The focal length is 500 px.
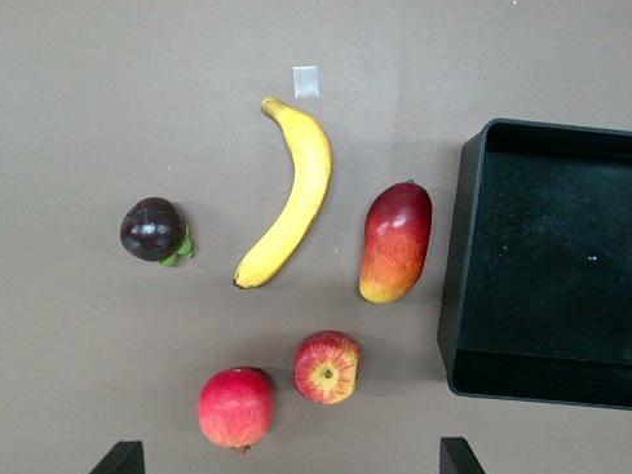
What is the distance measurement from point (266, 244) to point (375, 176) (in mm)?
131

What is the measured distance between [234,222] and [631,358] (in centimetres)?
45.0

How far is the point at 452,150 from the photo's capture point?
507mm

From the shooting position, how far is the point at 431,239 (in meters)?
0.518

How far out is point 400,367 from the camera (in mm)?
536

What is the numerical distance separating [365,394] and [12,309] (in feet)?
1.291

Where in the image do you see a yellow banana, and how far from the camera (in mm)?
[296,194], 481 mm

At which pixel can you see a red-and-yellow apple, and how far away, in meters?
[326, 367], 0.478 meters

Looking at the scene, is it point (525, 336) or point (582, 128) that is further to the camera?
point (525, 336)

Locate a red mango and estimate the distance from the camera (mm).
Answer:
[396, 242], 463 mm

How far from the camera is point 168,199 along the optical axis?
0.521 meters

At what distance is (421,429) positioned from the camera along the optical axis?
543mm

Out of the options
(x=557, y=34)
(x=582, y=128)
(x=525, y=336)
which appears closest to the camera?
(x=582, y=128)

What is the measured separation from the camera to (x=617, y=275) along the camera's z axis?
20.29 inches

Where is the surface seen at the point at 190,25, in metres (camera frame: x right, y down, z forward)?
(-0.122, -0.206, 0.499)

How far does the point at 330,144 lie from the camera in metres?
0.510

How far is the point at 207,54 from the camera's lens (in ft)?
1.648

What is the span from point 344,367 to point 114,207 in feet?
0.941

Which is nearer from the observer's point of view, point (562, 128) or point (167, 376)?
point (562, 128)

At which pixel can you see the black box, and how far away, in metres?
(456,269), 0.455 metres

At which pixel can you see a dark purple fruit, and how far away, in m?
[154,229], 0.471 m

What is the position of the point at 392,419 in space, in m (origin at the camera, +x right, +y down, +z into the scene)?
(0.084, 0.202, 0.543)

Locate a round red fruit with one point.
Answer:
(235, 407)
